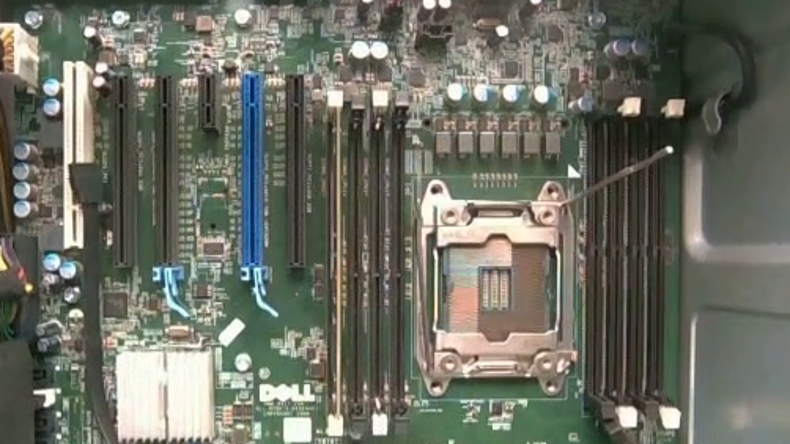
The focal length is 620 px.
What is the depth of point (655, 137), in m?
0.294
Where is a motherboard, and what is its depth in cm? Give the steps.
Location: (353, 254)
Opposite edges: (43, 269), (674, 250)
Apparent span = √((674 − 43)² + (269 − 250)²) = 631 px
Physical span ≈ 30.1 cm
Depth = focal length × physical span / apparent span = 620 × 30.1 / 631 = 29.6 cm
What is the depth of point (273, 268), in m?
0.298
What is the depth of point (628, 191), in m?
0.297
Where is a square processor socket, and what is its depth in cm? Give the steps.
Location: (496, 262)
Opposite edges: (494, 203), (497, 377)
Apparent span = √((497 − 494)² + (377 − 203)²) = 174 px
Physical span ≈ 8.3 cm
Depth = focal length × physical span / apparent span = 620 × 8.3 / 174 = 29.6 cm
